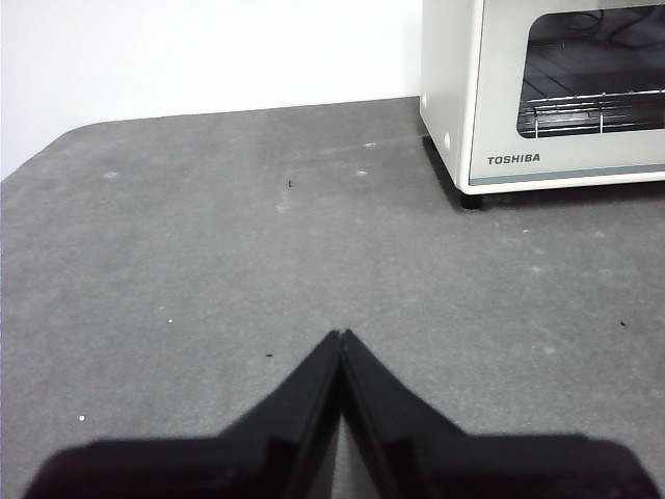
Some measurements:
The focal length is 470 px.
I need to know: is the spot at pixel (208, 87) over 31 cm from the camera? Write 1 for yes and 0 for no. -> 1
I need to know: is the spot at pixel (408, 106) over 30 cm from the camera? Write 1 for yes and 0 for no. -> 1
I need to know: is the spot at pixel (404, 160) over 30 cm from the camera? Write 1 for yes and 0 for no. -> 1
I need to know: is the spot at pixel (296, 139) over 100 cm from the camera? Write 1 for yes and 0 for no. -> 0
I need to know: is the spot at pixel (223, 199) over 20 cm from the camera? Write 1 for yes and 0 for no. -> 1
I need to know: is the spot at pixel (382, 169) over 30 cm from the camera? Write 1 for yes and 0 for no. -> 1
